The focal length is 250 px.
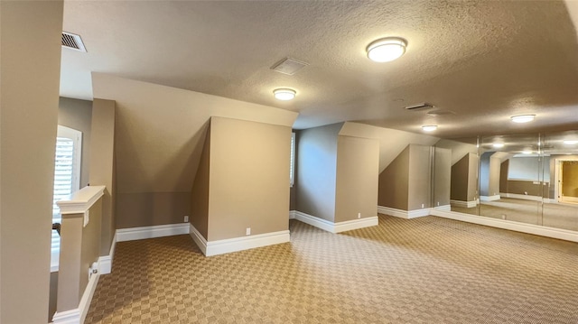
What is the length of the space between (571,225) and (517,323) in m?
5.27

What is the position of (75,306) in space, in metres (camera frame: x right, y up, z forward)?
(-1.95, -1.32, 2.26)

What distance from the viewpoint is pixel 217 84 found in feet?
10.1

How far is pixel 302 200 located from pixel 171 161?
3354 millimetres

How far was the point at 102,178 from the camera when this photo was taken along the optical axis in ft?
10.7

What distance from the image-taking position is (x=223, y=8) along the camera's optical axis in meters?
1.60

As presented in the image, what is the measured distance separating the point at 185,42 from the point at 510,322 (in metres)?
4.04

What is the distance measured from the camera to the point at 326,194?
5.72 metres

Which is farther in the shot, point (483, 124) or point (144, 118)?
point (483, 124)

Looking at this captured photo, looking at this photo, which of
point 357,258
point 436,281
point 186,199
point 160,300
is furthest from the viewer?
point 186,199

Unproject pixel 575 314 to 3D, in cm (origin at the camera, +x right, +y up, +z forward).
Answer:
(304, -162, 262)

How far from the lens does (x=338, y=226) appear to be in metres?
5.56

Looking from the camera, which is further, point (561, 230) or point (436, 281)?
point (561, 230)

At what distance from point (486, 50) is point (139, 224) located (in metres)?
5.69

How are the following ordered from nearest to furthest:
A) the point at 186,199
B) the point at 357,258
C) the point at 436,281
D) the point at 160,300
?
the point at 160,300, the point at 436,281, the point at 357,258, the point at 186,199

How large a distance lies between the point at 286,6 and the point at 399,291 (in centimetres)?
325

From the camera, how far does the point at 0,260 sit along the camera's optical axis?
26.8 inches

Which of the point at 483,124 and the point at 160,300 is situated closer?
the point at 160,300

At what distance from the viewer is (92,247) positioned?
2.86 meters

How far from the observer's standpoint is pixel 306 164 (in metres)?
6.36

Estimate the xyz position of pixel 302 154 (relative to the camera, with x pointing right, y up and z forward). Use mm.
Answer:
(344, 190, 6508)

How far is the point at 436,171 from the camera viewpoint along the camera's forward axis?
7883mm

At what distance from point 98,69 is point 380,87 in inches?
127
